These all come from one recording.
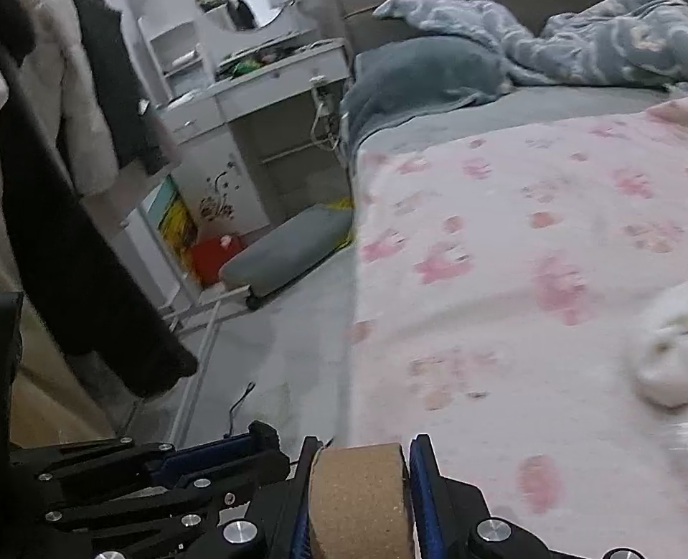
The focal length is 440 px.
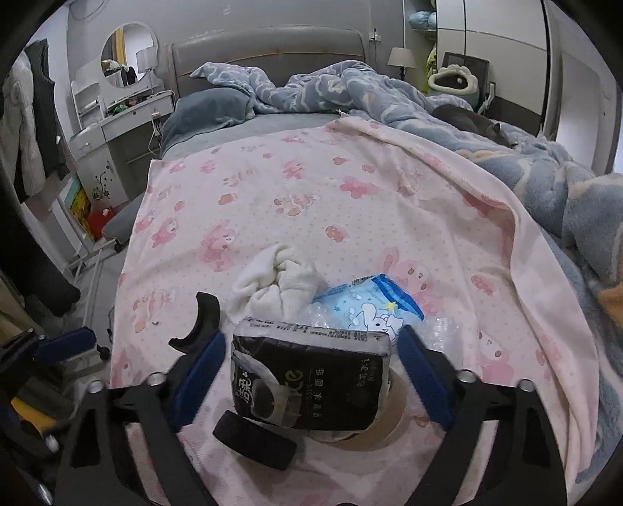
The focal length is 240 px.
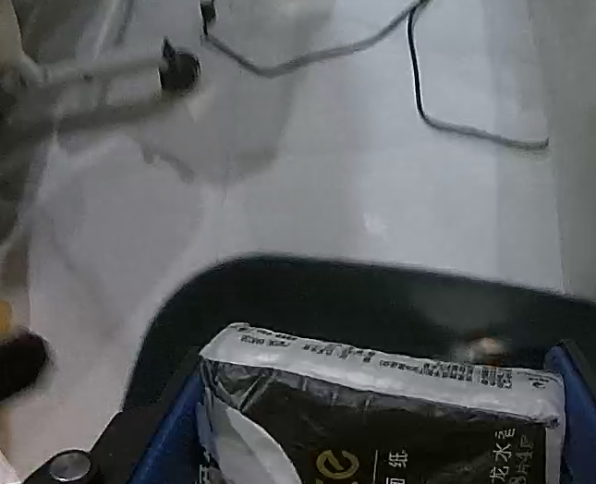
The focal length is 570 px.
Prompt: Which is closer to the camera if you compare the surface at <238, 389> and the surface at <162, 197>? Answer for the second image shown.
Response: surface at <238, 389>

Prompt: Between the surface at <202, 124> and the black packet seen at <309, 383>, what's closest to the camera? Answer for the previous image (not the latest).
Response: black packet seen at <309, 383>

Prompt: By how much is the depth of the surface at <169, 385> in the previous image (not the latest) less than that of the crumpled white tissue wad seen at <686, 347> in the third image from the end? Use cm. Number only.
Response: 8.5

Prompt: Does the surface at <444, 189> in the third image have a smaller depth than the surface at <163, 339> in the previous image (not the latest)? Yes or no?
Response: No.

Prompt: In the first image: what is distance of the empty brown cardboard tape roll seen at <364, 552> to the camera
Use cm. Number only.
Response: 7.7

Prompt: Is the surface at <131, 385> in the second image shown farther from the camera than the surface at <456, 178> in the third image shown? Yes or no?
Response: No.

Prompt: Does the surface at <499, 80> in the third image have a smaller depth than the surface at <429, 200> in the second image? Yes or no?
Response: No.

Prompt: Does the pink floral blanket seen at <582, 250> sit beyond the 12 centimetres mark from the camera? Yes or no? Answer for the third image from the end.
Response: Yes.

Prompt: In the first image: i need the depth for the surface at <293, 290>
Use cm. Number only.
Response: 136.8

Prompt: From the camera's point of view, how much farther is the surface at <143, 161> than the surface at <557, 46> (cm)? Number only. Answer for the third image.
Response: 38.0

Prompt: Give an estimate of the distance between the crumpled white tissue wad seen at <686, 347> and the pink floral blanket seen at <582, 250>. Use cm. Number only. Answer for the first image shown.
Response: 15.9

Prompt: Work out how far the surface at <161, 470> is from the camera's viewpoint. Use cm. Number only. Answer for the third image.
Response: 8.7

